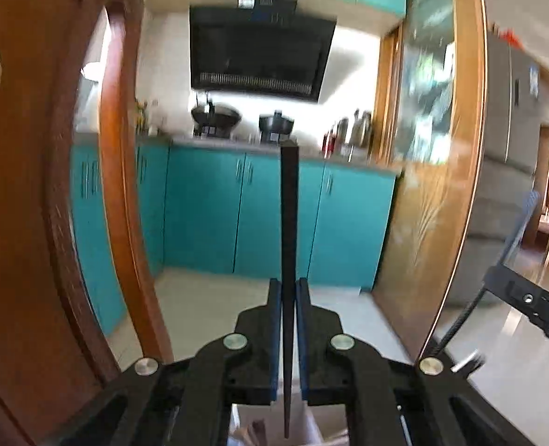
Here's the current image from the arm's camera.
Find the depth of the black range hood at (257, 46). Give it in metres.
around 1.537 metres

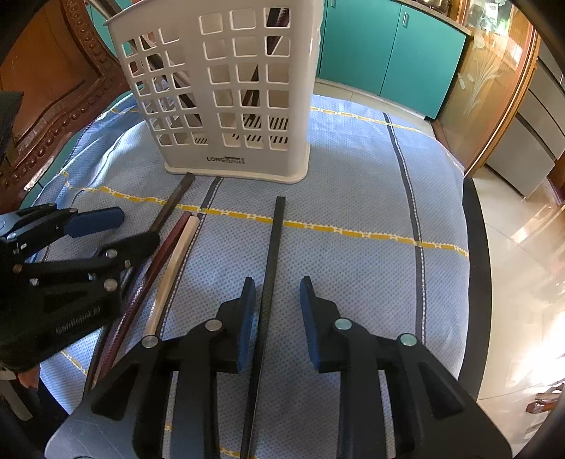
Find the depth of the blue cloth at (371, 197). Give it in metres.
around 0.160 metres

